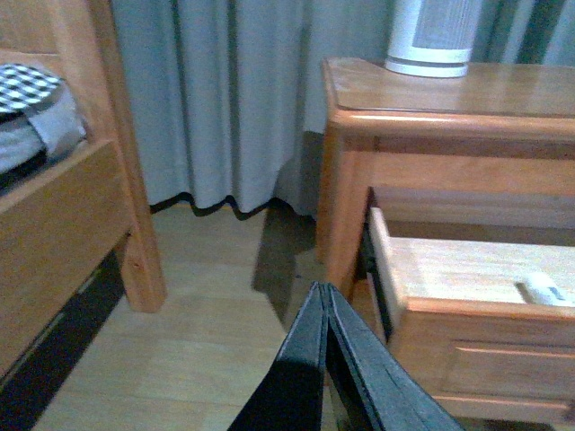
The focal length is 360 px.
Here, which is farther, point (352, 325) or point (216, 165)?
point (216, 165)

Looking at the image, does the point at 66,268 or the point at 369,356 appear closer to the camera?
the point at 369,356

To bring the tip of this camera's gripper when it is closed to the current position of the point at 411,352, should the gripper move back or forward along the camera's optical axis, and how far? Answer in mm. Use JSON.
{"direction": "forward", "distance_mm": 171}

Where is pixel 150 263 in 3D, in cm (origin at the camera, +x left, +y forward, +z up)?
(26.7, 69.8, -8.4)

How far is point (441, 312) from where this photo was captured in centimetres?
25.1

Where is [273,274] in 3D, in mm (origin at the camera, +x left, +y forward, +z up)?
(35, 926, -138)

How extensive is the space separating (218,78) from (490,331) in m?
0.882

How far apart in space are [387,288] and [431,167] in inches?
6.62

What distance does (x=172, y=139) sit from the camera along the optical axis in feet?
3.514

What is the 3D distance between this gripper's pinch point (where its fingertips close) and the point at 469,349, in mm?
222

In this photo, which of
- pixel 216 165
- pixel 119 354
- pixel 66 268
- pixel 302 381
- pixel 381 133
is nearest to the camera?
pixel 302 381

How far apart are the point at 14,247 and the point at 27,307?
0.075 metres

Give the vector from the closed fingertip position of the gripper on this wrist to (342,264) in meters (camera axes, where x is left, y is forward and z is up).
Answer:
(-0.064, 0.369, -0.036)

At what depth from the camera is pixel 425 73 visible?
56.8 centimetres

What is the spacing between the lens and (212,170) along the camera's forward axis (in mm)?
1078

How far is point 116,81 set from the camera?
548 mm

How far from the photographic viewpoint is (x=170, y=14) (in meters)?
0.877

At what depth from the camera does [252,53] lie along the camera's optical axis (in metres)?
0.858

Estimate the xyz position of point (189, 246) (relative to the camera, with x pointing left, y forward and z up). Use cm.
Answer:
(28.1, 102.6, -7.4)

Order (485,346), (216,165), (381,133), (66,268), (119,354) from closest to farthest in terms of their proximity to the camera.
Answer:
1. (485,346)
2. (381,133)
3. (66,268)
4. (119,354)
5. (216,165)

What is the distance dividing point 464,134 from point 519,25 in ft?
1.925

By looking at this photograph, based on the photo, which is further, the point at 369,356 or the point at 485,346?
the point at 485,346

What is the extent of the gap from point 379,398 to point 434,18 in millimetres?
596

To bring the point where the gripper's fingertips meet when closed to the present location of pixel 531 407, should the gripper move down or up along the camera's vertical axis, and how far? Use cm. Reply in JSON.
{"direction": "down", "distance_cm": 13.1}

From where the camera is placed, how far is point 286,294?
85.5 cm

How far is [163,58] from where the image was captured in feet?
3.044

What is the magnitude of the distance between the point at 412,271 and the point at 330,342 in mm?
340
